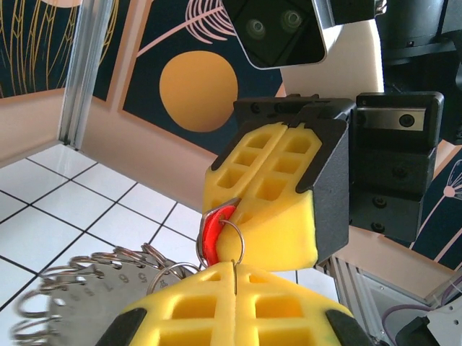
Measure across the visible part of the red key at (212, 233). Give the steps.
Actual span ≈ 2.1 cm
Endpoints: (203, 261), (222, 205)
Apparent span = √((222 - 203)² + (261 - 205)²) = 59 px
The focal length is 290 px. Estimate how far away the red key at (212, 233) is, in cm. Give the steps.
Depth = focal length · actual span / apparent span = 290 · 2.1 / 59 = 10.3 cm
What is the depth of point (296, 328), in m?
0.058
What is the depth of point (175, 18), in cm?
57.6
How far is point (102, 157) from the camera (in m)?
0.724
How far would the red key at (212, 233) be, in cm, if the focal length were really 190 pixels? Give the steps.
Depth = focal length · actual span / apparent span = 190 · 2.1 / 59 = 6.8 cm
